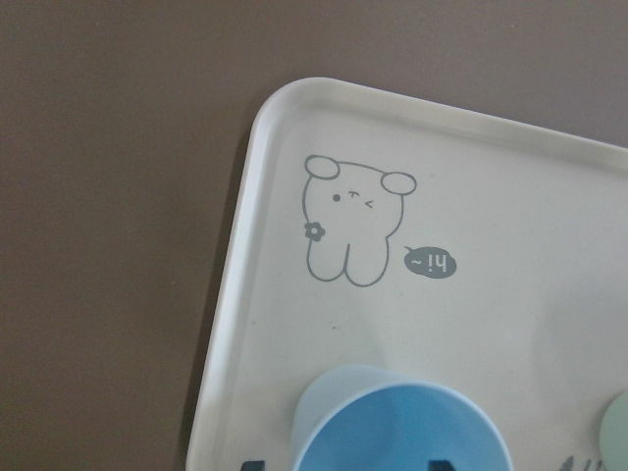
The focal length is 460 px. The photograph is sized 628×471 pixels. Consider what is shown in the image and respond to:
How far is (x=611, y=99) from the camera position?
0.867ft

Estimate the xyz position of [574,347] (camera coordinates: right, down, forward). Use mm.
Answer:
(141, 60, 247)

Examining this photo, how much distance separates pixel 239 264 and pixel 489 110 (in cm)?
16.0

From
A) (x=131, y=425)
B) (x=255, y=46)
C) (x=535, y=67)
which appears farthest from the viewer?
(x=535, y=67)

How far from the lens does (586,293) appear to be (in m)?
0.250

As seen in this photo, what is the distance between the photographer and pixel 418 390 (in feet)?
0.761

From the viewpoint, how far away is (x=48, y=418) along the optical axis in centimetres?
21.0

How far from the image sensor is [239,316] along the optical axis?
0.734 ft

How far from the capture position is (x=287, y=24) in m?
0.241

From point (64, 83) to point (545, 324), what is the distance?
27.7 centimetres

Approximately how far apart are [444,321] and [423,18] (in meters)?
0.166

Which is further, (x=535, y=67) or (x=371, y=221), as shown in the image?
(x=535, y=67)

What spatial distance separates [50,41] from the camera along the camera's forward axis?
224 millimetres

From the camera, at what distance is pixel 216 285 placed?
22.6 cm

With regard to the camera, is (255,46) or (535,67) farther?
(535,67)

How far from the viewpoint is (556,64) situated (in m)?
0.261

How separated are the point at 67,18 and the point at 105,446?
0.209m

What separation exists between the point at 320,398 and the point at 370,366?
1.20 inches

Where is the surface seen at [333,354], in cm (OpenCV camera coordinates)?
(0.9, 5.9, 22.9)

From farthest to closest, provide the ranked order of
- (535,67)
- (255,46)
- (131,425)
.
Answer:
(535,67) > (255,46) > (131,425)

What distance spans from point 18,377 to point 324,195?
16.8cm

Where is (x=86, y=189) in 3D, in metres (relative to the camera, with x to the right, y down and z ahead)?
(-0.110, -0.023, 0.221)

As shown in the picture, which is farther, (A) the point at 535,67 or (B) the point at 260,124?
(A) the point at 535,67
